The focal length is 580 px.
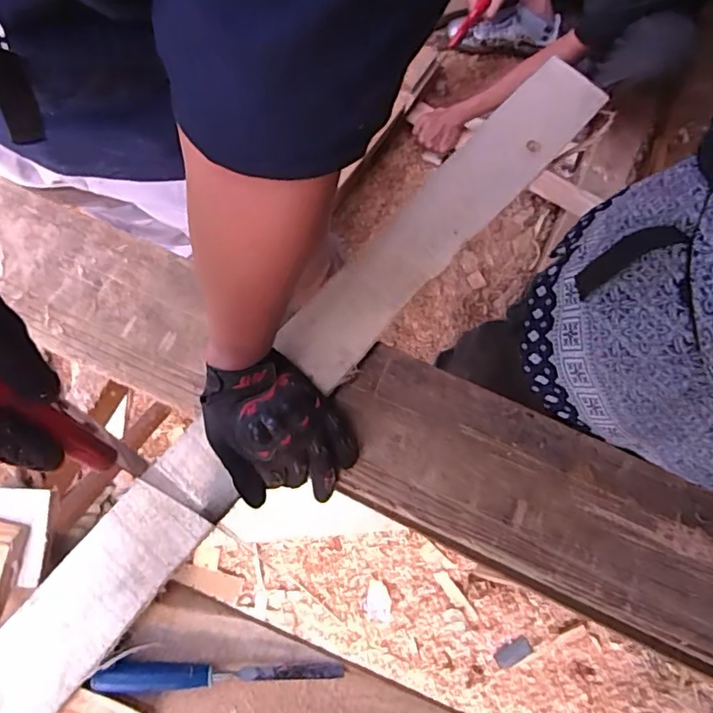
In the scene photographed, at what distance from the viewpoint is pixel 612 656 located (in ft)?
3.91

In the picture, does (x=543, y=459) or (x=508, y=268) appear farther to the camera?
(x=508, y=268)

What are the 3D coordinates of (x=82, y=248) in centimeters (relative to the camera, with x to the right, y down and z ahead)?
(-30.8, -12.1, 61.9)

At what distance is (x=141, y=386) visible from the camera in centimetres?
58.8

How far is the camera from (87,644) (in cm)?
49.9

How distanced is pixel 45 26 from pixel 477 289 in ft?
3.68

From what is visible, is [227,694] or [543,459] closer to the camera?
[227,694]

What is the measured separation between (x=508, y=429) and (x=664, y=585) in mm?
202

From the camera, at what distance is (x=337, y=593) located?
4.236 ft

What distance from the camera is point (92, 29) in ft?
1.01

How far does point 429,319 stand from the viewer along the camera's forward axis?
52.19 inches

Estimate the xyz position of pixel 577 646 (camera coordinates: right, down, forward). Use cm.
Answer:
(43.7, 58.4, 120.3)

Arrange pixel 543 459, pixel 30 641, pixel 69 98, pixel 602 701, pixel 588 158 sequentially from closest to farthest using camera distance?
pixel 69 98
pixel 30 641
pixel 543 459
pixel 602 701
pixel 588 158

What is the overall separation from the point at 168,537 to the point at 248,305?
0.850 feet

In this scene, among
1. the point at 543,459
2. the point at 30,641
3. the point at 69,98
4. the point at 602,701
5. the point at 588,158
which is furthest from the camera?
the point at 588,158

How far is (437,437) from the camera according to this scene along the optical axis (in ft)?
1.97

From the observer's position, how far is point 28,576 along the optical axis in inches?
20.09

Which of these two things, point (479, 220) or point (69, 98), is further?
point (479, 220)

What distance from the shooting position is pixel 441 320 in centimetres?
131.8

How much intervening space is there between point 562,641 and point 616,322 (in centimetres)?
91.0

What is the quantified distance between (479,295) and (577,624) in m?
0.70

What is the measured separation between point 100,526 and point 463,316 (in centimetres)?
95.6

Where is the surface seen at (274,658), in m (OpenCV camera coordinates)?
(-0.079, 0.284, 0.532)
